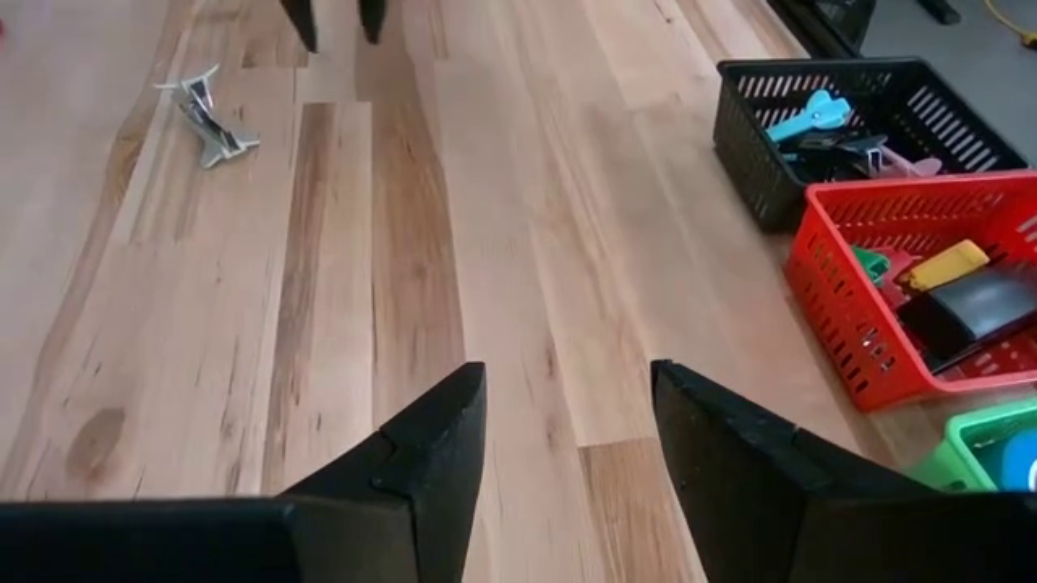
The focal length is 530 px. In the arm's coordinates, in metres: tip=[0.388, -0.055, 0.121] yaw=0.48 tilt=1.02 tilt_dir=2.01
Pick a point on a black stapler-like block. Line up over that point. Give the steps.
Black stapler-like block: pixel (956, 316)
Spot straight below the gripper: (531, 535)
Gap right in the image ≈ 0.173 m
Gap up in the image ≈ 0.073 m
Image right, in the arm's axes = (cos(yaw), sin(yaw)) = (cos(0.48), sin(0.48)) = (0.887, 0.462)
Image up, in the arm's axes = (-sin(yaw), cos(yaw)) = (-0.462, 0.887)
Move = gap right * image right + gap up * image up = 0.173 * (0.887, 0.462) + 0.073 * (-0.462, 0.887) = (0.120, 0.145) m
New position = tip + move = (0.388, -0.055) + (0.120, 0.145) = (0.508, 0.090) m
Length of the move = sqrt(0.120^2 + 0.145^2) = 0.188 m
Already lined up (within 0.02 m)? 0.188 >= 0.02, so no
